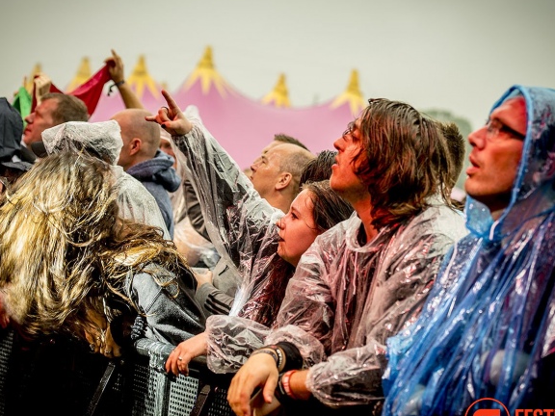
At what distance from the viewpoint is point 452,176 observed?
247 centimetres

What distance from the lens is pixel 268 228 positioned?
2881 mm

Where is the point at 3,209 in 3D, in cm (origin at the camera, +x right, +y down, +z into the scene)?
(-111, 1, 309)

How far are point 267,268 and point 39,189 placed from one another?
971mm

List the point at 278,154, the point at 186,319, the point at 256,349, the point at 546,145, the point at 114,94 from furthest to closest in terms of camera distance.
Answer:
1. the point at 114,94
2. the point at 278,154
3. the point at 186,319
4. the point at 256,349
5. the point at 546,145

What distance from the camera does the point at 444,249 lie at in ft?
6.56

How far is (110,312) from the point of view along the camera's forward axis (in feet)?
9.47

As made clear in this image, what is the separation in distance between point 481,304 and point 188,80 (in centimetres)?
814

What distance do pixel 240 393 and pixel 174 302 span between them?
954 mm

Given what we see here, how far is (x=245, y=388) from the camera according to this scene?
6.43ft

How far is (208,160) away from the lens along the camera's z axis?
3.01m

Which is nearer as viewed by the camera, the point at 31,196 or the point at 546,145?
the point at 546,145

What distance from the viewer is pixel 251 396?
1.97 meters

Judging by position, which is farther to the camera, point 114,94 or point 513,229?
point 114,94

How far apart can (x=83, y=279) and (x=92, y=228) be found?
0.21m

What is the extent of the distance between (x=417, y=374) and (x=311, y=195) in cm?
100

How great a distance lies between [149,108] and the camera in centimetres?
924

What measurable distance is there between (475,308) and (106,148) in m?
2.41

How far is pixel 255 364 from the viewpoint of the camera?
1997 mm

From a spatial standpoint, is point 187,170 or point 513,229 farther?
point 187,170

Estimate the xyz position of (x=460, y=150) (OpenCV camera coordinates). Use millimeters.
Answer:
(708, -222, 2977)

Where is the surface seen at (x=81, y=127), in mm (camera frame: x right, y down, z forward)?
(-939, -385, 3669)

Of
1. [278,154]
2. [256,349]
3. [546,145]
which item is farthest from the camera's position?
[278,154]
